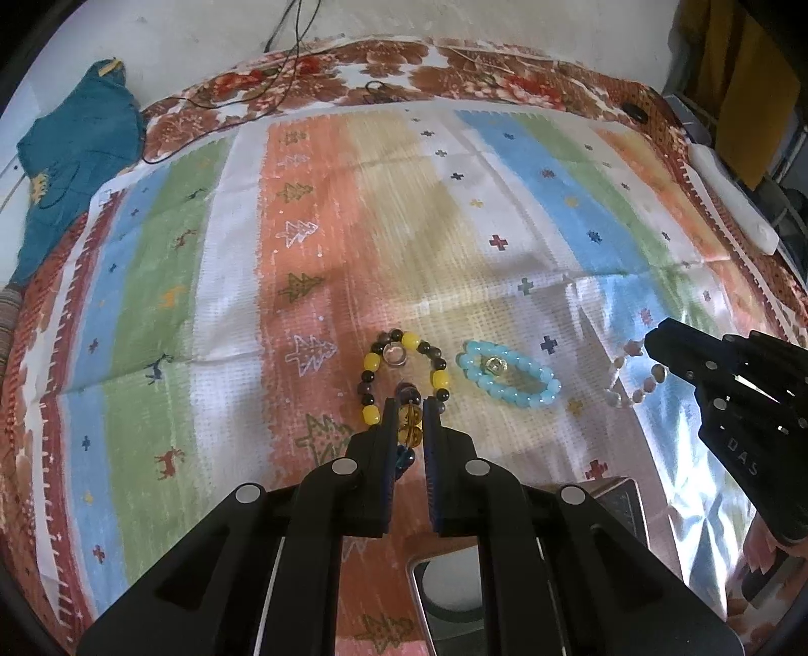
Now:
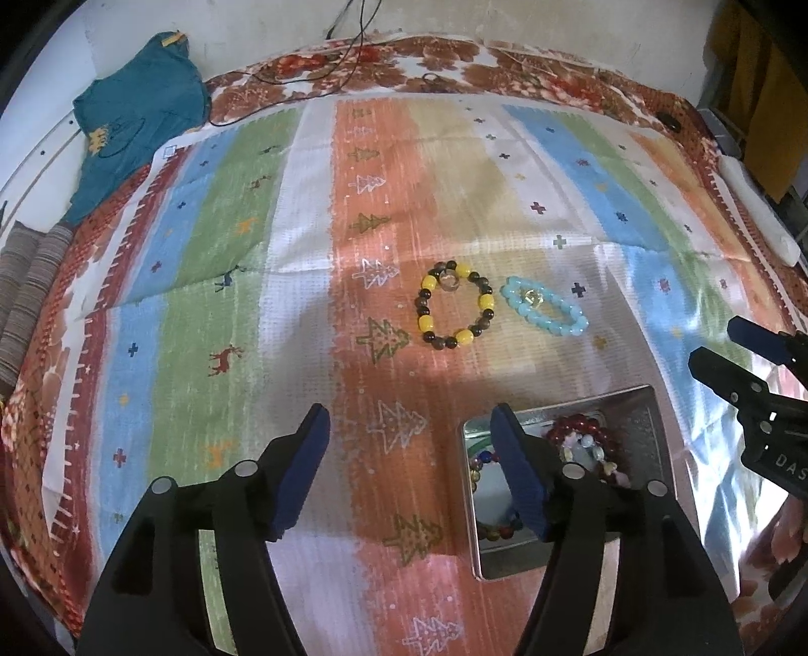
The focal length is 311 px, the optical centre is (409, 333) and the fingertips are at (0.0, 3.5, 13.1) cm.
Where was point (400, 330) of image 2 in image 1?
[342, 425]
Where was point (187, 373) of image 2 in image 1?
[138, 475]
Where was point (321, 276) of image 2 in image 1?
[251, 362]
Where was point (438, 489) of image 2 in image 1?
[402, 588]
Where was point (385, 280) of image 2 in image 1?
[321, 363]
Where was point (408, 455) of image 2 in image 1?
[367, 560]
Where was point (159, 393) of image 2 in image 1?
[118, 494]
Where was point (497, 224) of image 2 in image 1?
[449, 271]
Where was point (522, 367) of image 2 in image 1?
[486, 453]
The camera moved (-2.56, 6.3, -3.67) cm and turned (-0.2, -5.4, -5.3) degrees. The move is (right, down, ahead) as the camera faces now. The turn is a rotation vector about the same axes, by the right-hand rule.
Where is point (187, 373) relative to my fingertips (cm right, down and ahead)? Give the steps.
Same point in image 1: (138, 475)
Lens distortion: too large to triangulate
Depth ≈ 22.1 cm
Right of the camera ≈ -19.6 cm
Down from the camera ≈ 3.5 cm
Offset = (right, down, depth) - fingertips = (-19.6, 3.5, 22.1) - (0.0, 3.5, 13.1) = (-19.6, 0.0, 9.0) cm
Between the fingers? no
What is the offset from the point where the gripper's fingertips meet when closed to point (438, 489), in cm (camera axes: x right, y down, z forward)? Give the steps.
Same point in image 1: (402, 588)
Lens distortion: too large to triangulate
Depth ≈ 19.1 cm
Right of the camera ≈ 2.0 cm
Down from the camera ≈ 10.6 cm
Offset = (right, down, depth) - fingertips = (2.0, 10.6, 19.1) - (0.0, 3.5, 13.1) = (2.0, 7.1, 6.0) cm
Between the fingers? no
